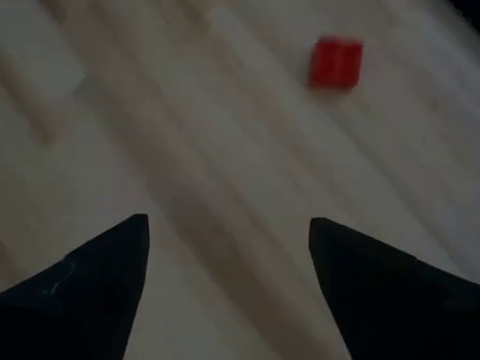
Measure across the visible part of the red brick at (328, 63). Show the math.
True size ≈ 3.5 cm
Edge pixels: (310, 61), (360, 67)
Size in the image = sqrt((360 - 310)^2 + (67 - 61)^2) = 50 px
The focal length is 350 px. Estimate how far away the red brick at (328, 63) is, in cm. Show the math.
Distance = focal length * true size / size in the image = 350 * 3.5 / 50 = 24.5 cm
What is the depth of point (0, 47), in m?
0.279
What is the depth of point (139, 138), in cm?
26.6
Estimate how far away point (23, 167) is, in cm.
26.7
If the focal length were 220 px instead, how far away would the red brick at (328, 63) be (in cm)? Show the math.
Distance = focal length * true size / size in the image = 220 * 3.5 / 50 = 15.4 cm
